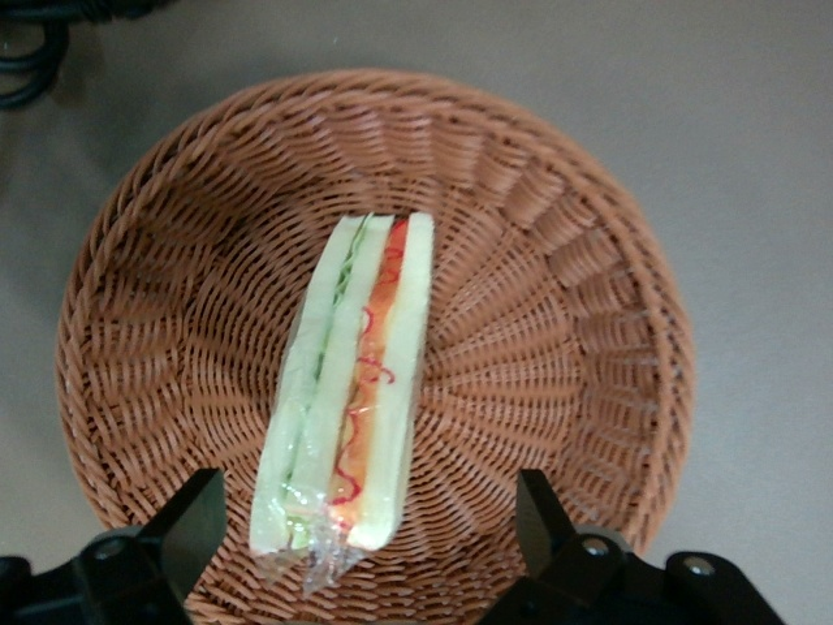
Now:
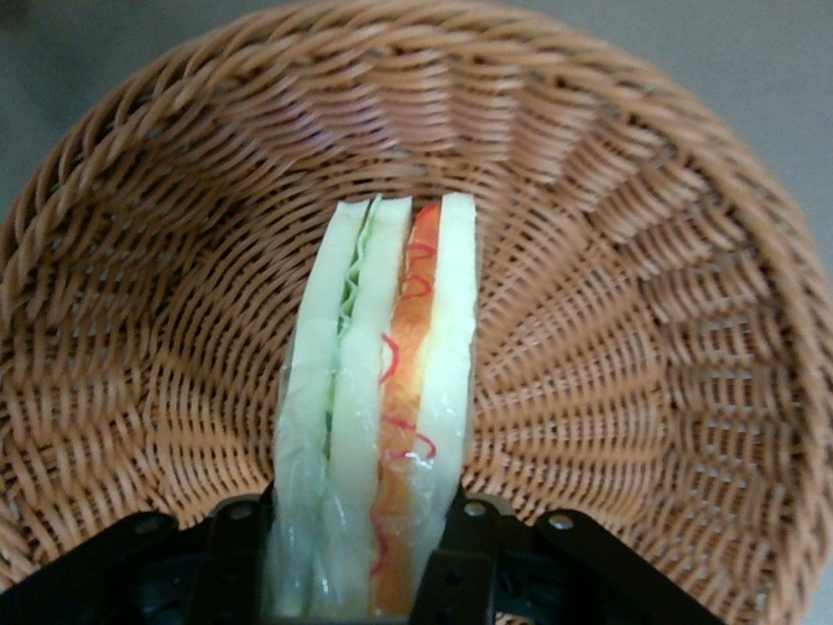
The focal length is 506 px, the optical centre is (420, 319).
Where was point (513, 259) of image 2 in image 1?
[446, 247]
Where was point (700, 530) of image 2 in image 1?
[605, 444]
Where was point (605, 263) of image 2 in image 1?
[517, 245]
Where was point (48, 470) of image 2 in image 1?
[117, 423]
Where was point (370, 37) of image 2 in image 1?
[320, 100]
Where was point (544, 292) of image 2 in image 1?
[471, 269]
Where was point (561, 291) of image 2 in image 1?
[484, 268]
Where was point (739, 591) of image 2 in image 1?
[630, 484]
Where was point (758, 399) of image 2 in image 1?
[629, 336]
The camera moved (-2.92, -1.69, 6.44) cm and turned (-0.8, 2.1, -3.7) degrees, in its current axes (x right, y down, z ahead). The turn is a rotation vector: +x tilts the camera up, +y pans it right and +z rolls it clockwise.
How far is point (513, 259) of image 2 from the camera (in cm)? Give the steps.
Same point in image 1: (446, 247)
Lens distortion: small
Corrected for the turn = (446, 247) rotated by (0.8, -2.1, 3.7) degrees = (432, 241)
Disparity in x = 432 - 513 = -81 px
Pixels from centre = 432 - 420 = 12 px
Depth = (focal length × move right - pixels from centre × move ahead) / disparity = (506 × (-2.92) - 12 × 6.44) / (-81) = (-1477.52 - 77.28) / (-81) = -1554.8 / (-81) = 19.2 cm
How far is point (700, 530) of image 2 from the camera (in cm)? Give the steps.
Same point in image 1: (605, 444)
Lens distortion: small
Corrected for the turn = (605, 444) rotated by (0.8, -2.1, 3.7) degrees = (576, 446)
Disparity in x = 576 - 700 = -124 px
Pixels from centre = 576 - 420 = 156 px
Depth = (focal length × move right - pixels from centre × move ahead) / disparity = (506 × (-2.92) - 156 × 6.44) / (-124) = (-1477.52 - 1004.64) / (-124) = -2482.16 / (-124) = 20.0 cm
